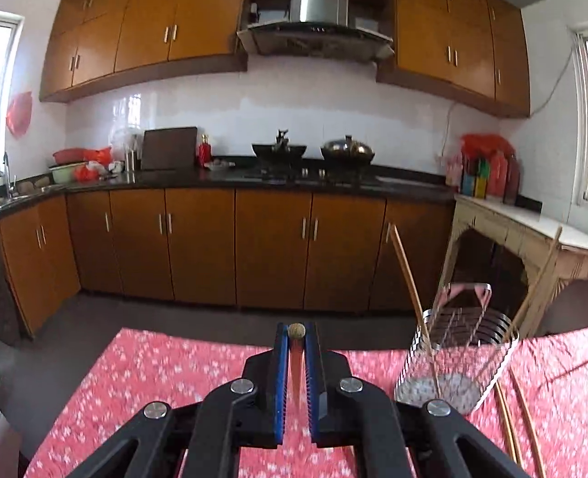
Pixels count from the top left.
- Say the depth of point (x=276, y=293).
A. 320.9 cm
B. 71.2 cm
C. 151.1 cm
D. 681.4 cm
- C
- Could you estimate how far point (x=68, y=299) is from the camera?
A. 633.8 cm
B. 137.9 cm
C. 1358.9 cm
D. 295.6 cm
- B
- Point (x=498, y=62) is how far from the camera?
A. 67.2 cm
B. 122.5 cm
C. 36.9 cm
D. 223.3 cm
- B
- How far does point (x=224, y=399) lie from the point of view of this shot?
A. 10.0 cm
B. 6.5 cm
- B
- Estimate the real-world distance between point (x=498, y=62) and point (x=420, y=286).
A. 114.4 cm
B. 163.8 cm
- B
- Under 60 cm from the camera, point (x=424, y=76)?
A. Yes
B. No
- B
